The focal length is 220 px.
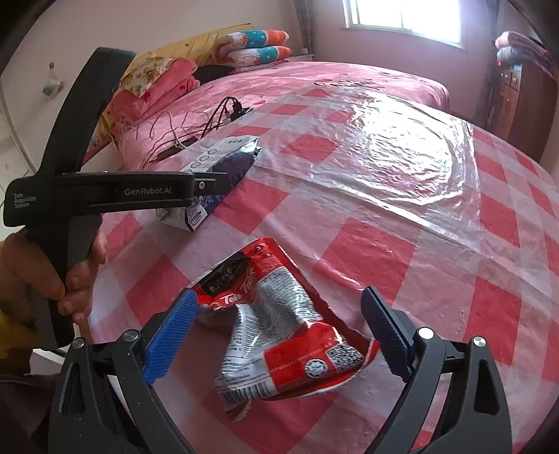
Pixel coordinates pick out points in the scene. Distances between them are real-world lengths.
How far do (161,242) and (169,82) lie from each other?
1.634m

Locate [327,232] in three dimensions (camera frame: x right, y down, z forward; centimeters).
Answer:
(3.3, 0.1, 15.5)

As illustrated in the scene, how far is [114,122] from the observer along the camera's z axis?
1212mm

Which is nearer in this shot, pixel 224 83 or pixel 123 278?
pixel 123 278

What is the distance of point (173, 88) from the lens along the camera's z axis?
121.0cm

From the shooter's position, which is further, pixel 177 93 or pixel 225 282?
pixel 177 93

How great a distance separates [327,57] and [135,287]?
3.085 m

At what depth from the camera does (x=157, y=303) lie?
0.138 meters

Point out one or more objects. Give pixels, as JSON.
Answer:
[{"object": "carton", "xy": [224, 168]}, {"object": "clear plastic sheet", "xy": [384, 147]}]

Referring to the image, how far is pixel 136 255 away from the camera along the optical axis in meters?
0.173

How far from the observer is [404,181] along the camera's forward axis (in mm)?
177

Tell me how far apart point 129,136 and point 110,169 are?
49.8 centimetres

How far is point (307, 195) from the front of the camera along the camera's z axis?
18.4 centimetres

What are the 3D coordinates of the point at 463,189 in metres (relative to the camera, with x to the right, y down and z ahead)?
(0.186, -0.043, 0.159)

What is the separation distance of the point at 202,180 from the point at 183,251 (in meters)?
0.063

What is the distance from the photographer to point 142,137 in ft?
2.564

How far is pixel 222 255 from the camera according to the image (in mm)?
157

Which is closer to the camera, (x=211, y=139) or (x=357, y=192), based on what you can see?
(x=357, y=192)
